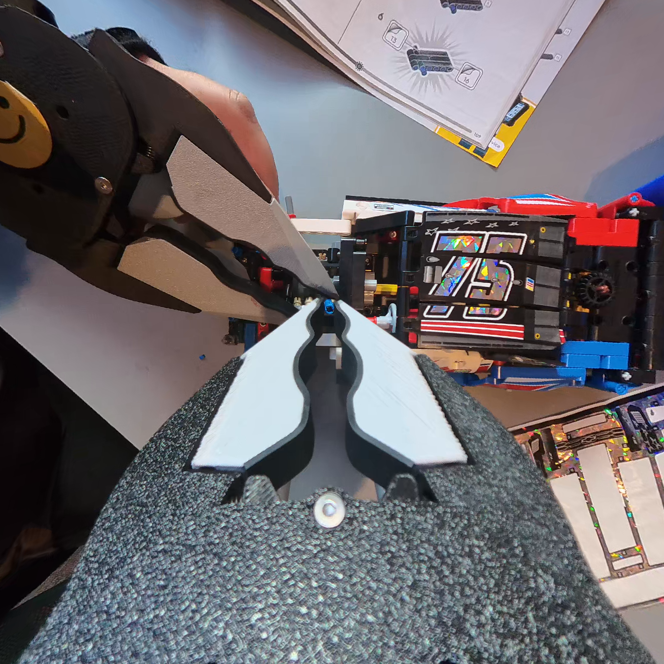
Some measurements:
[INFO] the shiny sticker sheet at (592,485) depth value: 214 mm
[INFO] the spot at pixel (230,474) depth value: 62 mm
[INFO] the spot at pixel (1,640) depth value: 233 mm
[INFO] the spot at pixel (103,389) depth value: 230 mm
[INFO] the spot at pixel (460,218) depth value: 147 mm
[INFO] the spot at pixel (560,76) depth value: 209 mm
